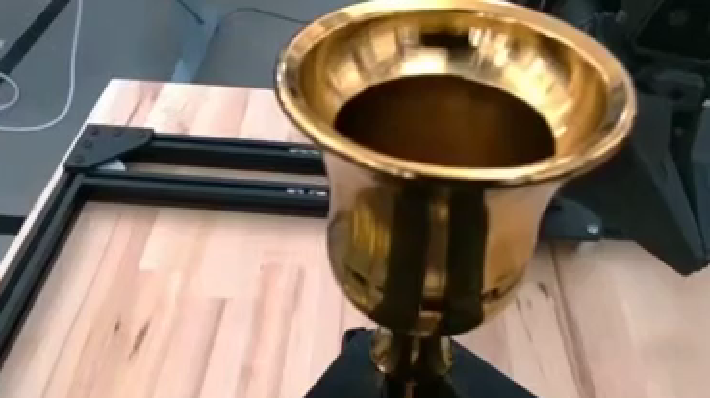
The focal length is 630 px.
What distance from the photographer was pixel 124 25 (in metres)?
2.521

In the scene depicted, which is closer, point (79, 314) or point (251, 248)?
point (79, 314)

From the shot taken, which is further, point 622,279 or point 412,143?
point 622,279

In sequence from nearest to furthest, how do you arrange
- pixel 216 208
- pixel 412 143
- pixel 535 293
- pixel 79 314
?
pixel 412 143 → pixel 79 314 → pixel 535 293 → pixel 216 208

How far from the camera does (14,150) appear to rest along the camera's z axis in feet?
6.230

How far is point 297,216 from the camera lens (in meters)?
0.522

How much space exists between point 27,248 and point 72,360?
104mm

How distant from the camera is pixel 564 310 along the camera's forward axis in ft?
1.524

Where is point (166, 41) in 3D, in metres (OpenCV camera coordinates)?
(-0.728, -0.604, 2.456)

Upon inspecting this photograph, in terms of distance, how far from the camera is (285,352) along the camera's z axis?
42.0cm

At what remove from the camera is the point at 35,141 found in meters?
1.939

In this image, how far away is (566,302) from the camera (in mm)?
470

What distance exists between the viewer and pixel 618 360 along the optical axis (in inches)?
17.01

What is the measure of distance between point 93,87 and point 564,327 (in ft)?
6.838

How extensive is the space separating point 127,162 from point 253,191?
0.118 m

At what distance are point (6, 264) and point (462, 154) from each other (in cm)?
46.1

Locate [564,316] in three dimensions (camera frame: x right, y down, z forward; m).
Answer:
(0.156, 0.088, 0.460)

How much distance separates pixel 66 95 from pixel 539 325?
2.073 m

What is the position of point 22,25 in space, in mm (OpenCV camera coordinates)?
(-1295, -669, 2465)

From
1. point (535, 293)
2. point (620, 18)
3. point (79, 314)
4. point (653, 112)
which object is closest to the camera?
point (653, 112)

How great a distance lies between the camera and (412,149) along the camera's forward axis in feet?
0.315

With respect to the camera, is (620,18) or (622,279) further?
(622,279)

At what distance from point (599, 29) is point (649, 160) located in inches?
3.16
